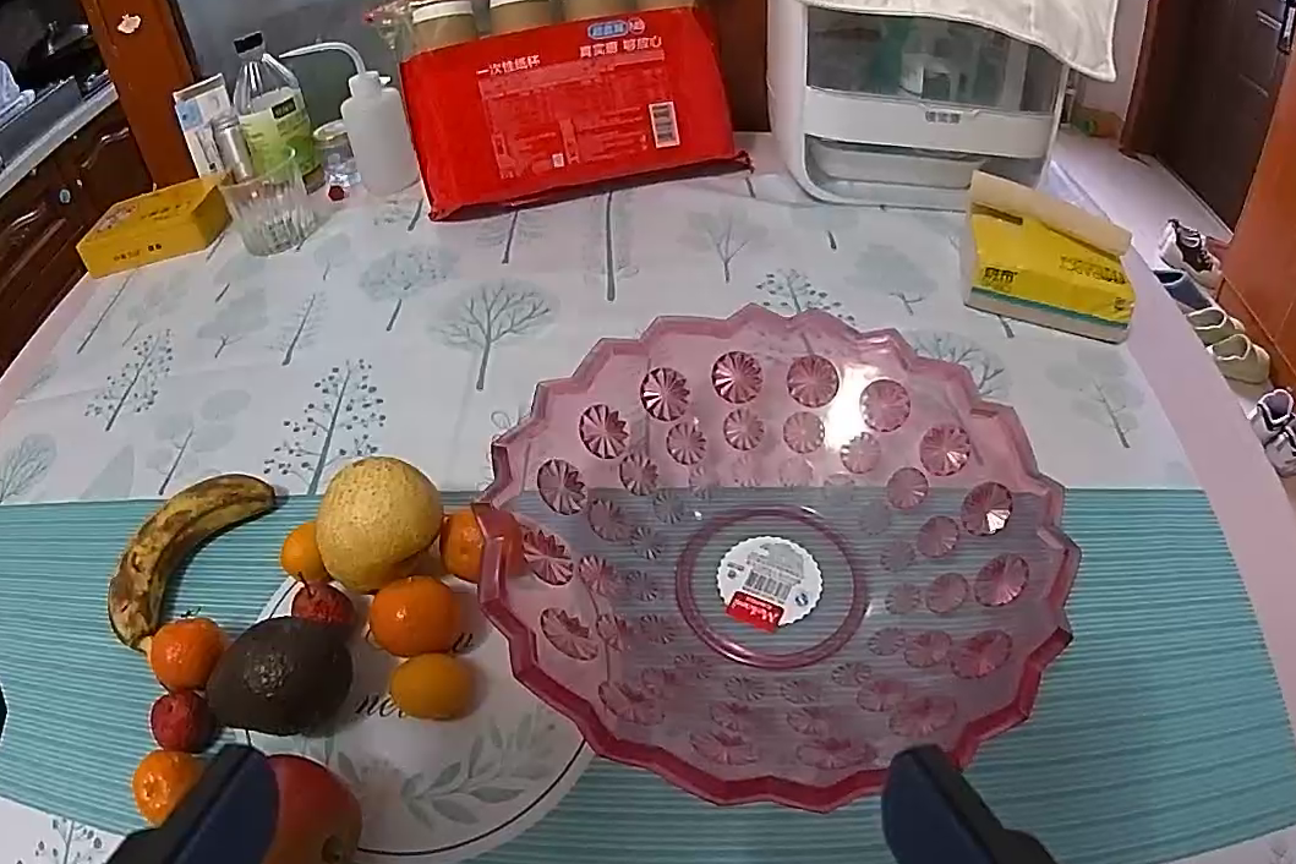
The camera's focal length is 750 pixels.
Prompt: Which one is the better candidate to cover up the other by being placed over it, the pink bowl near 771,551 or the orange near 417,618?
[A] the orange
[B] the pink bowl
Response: B

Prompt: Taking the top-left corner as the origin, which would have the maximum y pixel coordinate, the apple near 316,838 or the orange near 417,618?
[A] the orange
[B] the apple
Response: B

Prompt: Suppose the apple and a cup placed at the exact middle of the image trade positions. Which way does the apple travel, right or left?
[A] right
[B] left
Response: A

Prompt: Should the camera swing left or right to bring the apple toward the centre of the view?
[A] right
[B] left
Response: B

